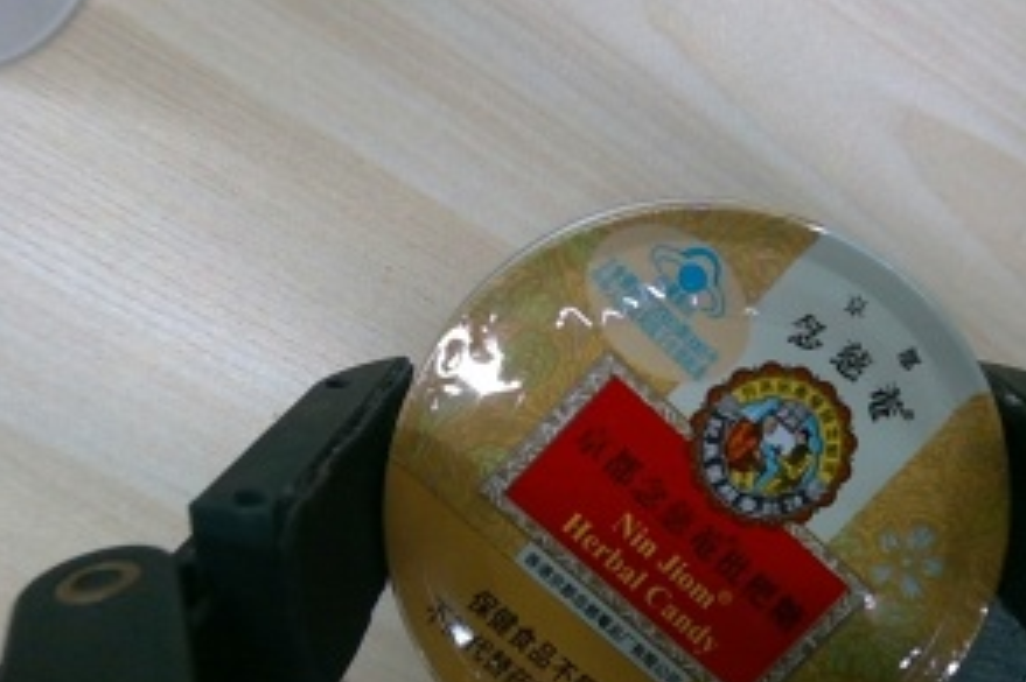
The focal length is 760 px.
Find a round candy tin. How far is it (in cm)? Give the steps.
Pixel: (698, 466)
Edges: (390, 491), (1006, 491)
Size in the image = 1006 - 390 = 616 px
Physical size: about 6.0 cm
Depth = focal length * physical size / size in the image = 760 * 6.0 / 616 = 7.4 cm
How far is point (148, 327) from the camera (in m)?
0.15
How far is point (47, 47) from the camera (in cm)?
14.3
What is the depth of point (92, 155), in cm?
14.5
